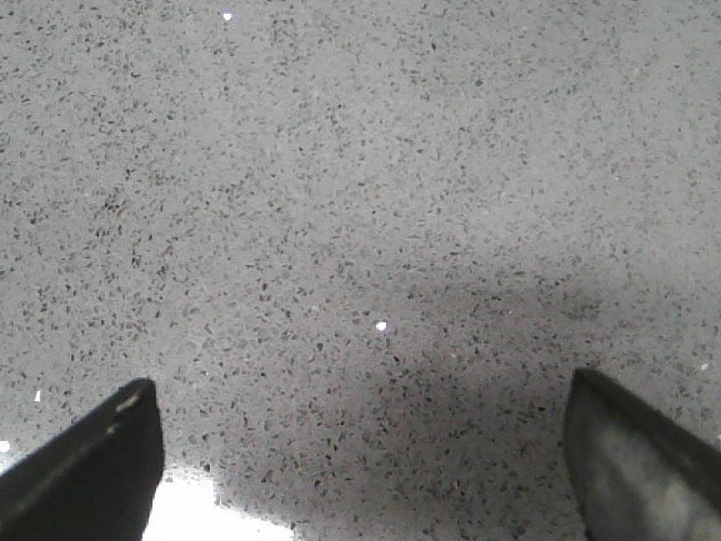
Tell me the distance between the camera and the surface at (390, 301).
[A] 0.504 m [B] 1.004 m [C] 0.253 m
[C] 0.253 m
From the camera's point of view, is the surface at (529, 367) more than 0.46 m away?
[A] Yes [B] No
[B] No
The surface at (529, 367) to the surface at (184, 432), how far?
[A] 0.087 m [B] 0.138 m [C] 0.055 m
[B] 0.138 m
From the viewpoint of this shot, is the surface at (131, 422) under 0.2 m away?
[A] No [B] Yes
[B] Yes
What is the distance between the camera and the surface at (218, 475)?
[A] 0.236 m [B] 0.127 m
[A] 0.236 m
